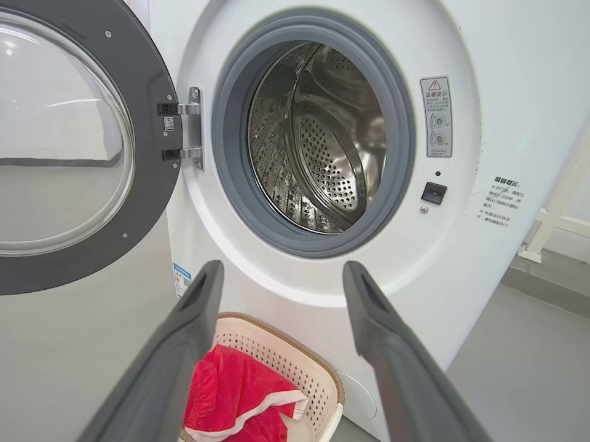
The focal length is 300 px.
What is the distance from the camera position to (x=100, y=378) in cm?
54.5

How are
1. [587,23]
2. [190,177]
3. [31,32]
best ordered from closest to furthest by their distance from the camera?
[587,23], [31,32], [190,177]

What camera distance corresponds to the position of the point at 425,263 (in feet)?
1.212

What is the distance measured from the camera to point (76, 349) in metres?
0.589

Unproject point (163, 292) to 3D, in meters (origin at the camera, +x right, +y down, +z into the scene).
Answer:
(-0.353, 0.192, 0.781)

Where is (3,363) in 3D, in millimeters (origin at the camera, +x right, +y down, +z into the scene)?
(-577, 284, 532)

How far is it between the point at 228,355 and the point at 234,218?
0.766 feet

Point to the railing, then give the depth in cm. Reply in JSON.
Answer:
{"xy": [587, 154], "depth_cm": 86.9}

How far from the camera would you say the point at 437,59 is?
30.1 cm

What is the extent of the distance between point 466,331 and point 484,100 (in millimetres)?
252

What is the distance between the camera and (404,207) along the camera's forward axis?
0.375 m

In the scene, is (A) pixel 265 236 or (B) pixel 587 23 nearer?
(B) pixel 587 23

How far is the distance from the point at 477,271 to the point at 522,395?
1.812ft

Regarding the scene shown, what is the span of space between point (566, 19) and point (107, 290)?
3.103 ft

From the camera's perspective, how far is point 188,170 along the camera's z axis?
1.811ft

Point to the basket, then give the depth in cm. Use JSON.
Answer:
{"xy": [311, 368], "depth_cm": 50.9}

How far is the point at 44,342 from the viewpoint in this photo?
0.589m

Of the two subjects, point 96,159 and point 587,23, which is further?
point 96,159

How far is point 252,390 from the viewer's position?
456 mm
